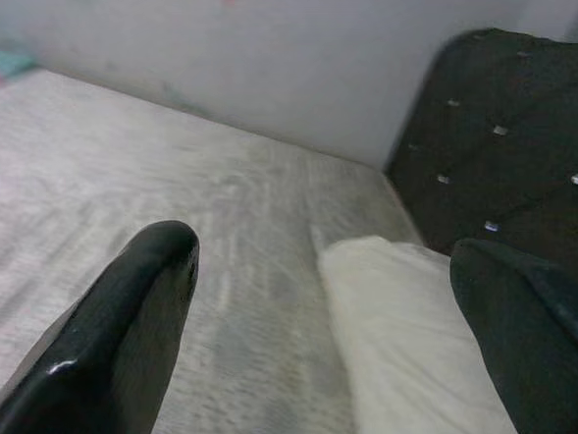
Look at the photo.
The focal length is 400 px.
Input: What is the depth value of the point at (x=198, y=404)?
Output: 49.1 centimeters
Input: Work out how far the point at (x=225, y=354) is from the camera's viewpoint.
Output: 56.6 centimeters
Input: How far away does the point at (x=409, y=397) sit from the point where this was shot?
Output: 44.4 centimeters
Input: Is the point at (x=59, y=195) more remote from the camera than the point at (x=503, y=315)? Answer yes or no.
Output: yes
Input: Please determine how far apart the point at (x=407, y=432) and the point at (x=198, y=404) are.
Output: 25.0 centimeters
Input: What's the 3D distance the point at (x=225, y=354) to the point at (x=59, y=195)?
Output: 45.5 centimeters
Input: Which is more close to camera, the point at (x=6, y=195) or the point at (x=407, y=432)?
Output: the point at (x=407, y=432)
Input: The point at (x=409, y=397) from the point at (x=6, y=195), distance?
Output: 72.9 centimeters
